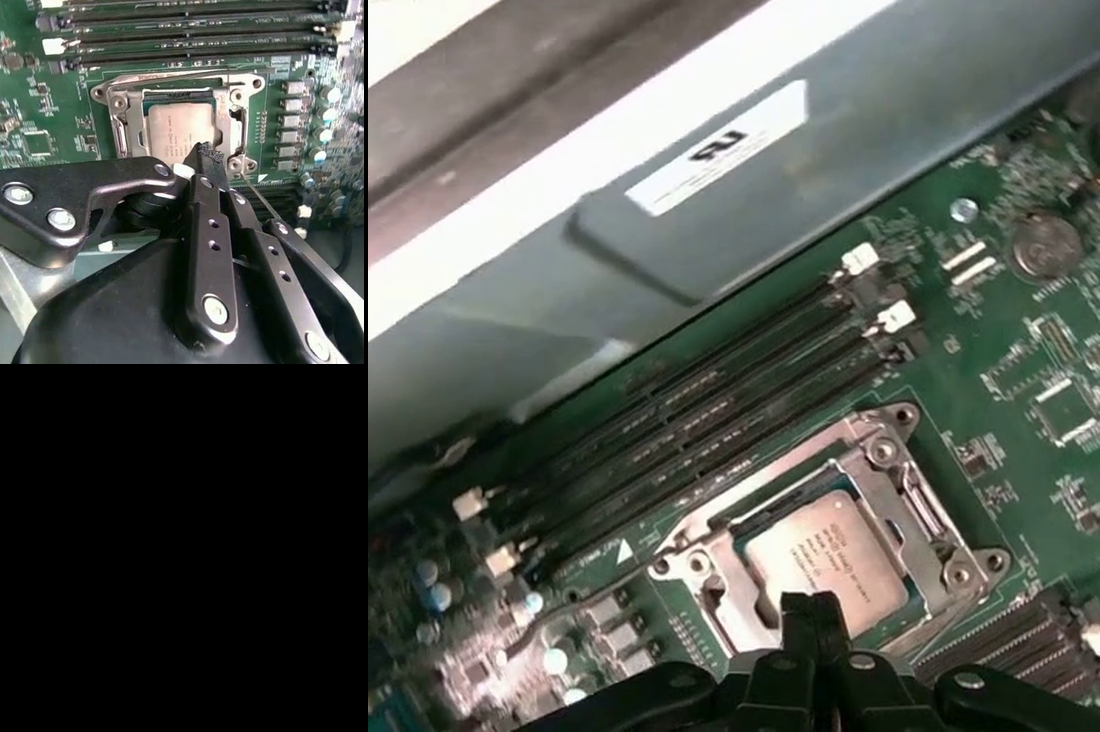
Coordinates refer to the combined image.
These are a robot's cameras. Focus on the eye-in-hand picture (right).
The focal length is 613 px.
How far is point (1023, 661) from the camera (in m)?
0.192
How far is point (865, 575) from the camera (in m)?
0.191
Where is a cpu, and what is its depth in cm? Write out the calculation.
Position in the image: (828, 556)
Opposite edges: (789, 514), (861, 632)
Span in the image = √((861 - 789)² + (632 - 514)²) = 138 px
Actual span ≈ 4.3 cm
Depth = focal length · actual span / span in the image = 613 · 4.3 / 138 = 19.1 cm
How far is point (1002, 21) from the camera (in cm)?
11.2
